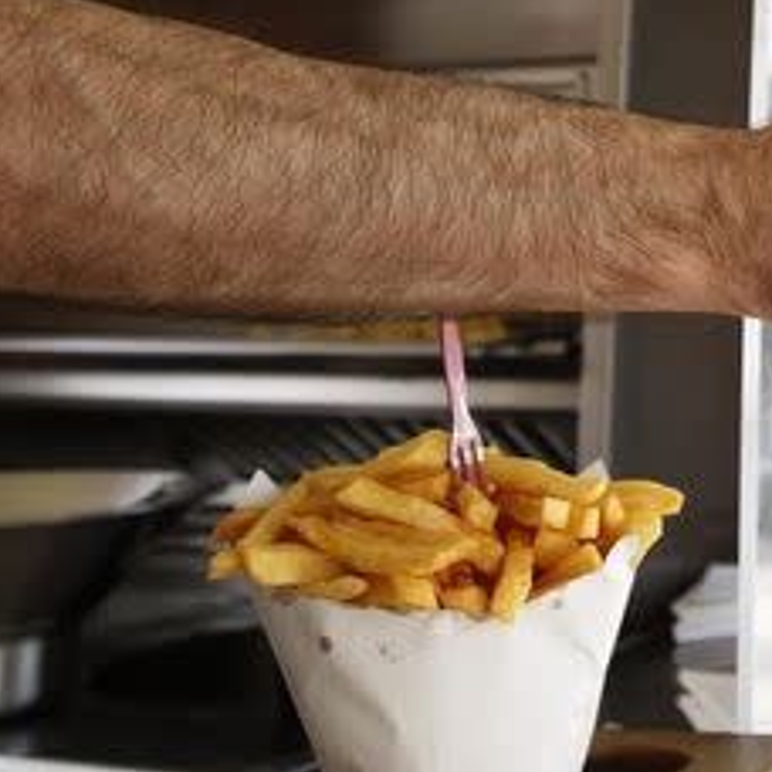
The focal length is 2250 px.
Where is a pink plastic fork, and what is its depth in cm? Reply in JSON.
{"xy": [458, 408], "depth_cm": 85.2}
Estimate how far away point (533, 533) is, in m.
0.857
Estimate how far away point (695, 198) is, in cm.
81.5
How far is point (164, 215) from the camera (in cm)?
76.5
